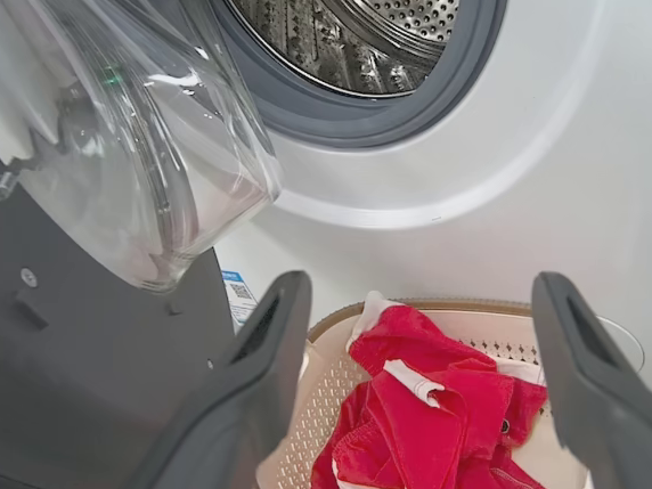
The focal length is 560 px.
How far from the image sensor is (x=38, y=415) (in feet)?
0.671

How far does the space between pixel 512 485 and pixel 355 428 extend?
157 millimetres

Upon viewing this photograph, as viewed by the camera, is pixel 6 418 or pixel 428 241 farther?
pixel 428 241

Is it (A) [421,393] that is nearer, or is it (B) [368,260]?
(A) [421,393]

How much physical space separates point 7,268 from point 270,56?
397 mm

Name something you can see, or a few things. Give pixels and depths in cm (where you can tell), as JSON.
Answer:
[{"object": "clothes", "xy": [428, 450], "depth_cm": 44.9}, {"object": "clear glass bowl", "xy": [109, 83]}]

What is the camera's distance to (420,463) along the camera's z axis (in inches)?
17.68

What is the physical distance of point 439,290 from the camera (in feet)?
1.813

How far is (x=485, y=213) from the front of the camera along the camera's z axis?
46.0cm

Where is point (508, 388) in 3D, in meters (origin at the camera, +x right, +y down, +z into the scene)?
(0.160, 0.126, 0.479)

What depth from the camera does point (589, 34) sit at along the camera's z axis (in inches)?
13.39

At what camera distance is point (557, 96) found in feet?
1.244

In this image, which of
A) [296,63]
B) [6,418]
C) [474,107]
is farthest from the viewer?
[296,63]

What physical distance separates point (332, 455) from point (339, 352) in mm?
115

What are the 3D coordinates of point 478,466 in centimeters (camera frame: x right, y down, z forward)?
(12.9, 19.0, 46.7)

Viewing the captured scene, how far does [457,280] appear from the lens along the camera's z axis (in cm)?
53.2

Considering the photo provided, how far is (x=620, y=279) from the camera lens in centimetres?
43.4

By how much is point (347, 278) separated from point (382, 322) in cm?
9.1
